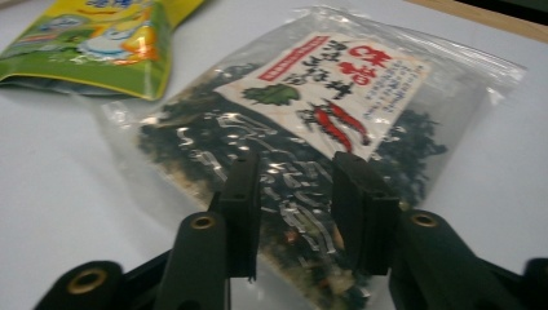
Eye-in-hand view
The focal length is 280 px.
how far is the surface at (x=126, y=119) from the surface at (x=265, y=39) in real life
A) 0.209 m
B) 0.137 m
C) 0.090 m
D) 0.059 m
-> B
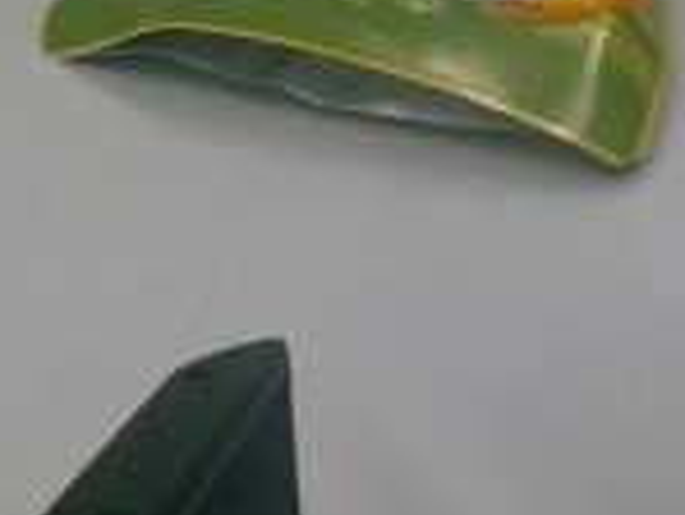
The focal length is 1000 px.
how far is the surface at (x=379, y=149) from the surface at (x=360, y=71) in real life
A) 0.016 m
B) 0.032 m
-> A
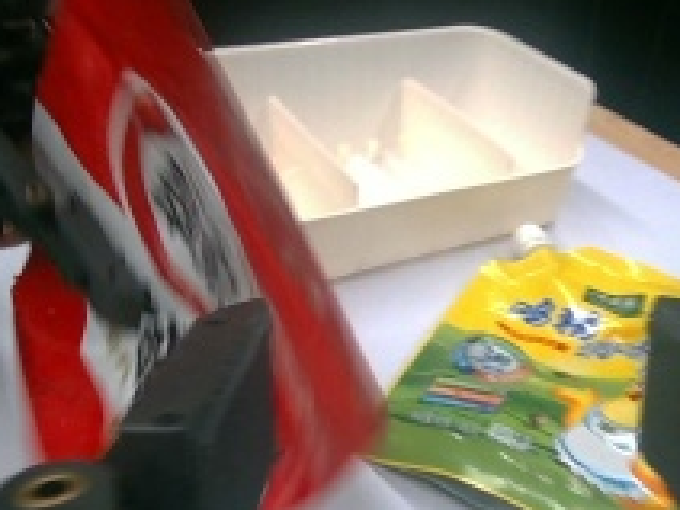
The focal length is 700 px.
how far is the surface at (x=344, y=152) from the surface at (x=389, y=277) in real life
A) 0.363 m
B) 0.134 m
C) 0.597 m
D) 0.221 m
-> B
